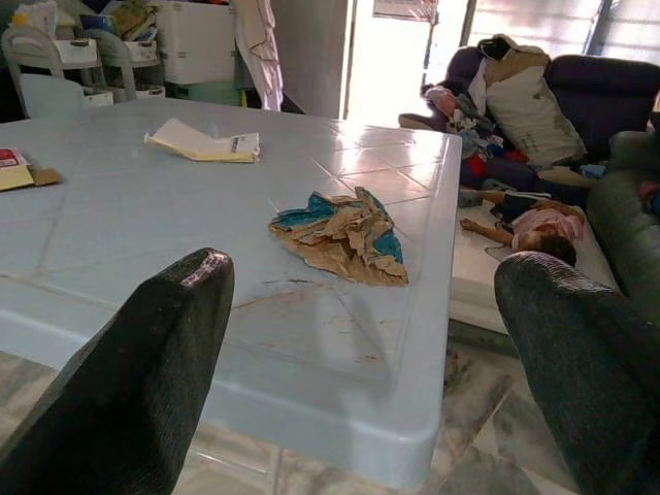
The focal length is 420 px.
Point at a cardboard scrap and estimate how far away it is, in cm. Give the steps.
Pixel: (342, 234)
Edges: (286, 247), (393, 234)
Size in the image = √((393 - 286)² + (247 - 234)²) = 108 px
Actual size ≈ 9.5 cm
Depth = focal length · actual size / size in the image = 420 · 9.5 / 108 = 36.9 cm
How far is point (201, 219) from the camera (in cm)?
43.5
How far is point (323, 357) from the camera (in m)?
0.262
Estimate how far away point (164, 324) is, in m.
0.066
